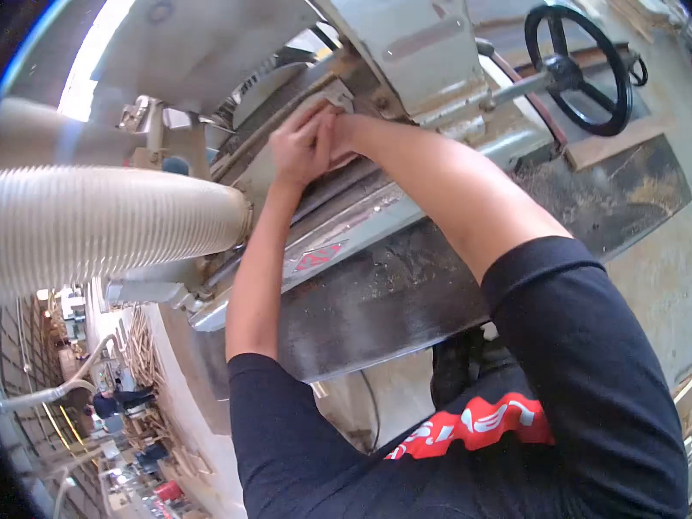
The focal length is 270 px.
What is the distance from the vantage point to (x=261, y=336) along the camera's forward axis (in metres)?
0.293

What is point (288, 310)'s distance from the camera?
0.687m

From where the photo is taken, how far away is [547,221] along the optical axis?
0.131 m

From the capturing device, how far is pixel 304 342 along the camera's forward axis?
0.661 metres

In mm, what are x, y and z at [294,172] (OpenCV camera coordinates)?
(-72, -119, 349)

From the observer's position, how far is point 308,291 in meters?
0.651

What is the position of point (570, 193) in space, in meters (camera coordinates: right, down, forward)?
(0.435, -0.139, 0.371)

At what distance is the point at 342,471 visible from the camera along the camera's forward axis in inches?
7.25

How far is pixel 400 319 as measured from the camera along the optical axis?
548 millimetres

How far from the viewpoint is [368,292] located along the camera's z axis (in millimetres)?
578

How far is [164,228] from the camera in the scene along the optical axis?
13.61 inches

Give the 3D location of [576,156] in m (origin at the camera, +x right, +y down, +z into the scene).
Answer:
(0.436, -0.210, 0.340)
